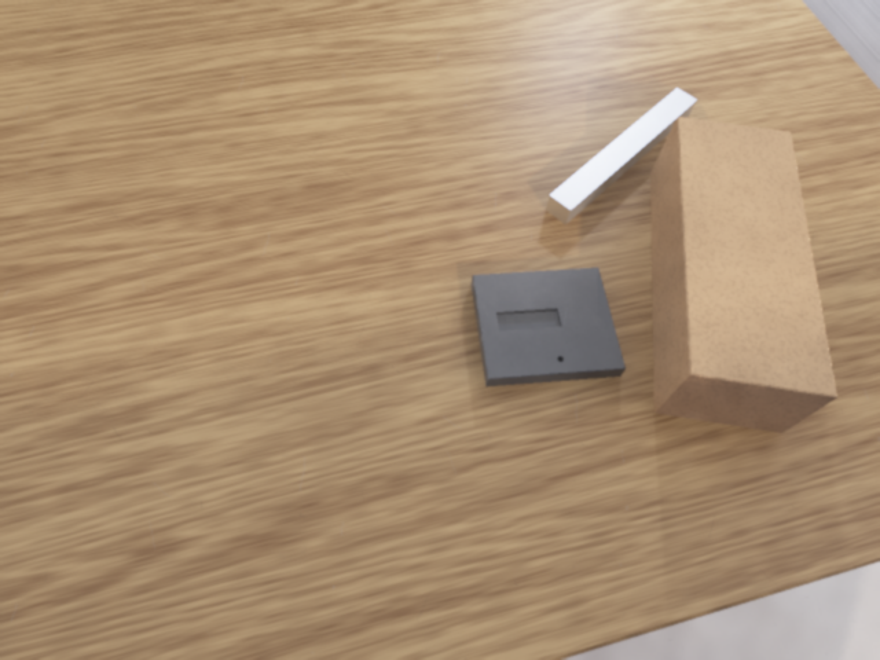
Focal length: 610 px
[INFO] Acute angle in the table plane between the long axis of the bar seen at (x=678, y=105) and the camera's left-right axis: 46 deg
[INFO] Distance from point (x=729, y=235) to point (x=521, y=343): 146mm
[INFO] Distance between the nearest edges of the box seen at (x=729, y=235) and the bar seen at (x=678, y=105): 15mm
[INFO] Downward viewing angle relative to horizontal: 61 deg
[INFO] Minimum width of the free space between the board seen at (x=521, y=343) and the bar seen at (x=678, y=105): 48mm
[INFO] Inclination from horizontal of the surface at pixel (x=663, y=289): 90 deg
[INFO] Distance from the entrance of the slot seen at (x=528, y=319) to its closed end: 4mm
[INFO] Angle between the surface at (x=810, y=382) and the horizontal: 0 deg
